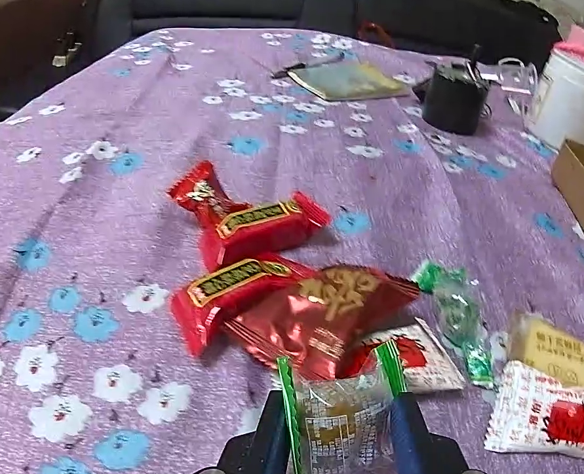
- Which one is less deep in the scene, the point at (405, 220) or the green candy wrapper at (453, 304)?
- The green candy wrapper at (453, 304)
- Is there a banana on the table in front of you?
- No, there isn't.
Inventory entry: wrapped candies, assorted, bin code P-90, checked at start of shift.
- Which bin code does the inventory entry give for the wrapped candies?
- The bin code for the wrapped candies is P-90.
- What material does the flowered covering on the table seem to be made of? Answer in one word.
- Fabric
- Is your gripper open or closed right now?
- Partly closed, around a wrapped item.
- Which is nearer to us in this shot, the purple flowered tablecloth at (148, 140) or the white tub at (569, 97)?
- The purple flowered tablecloth
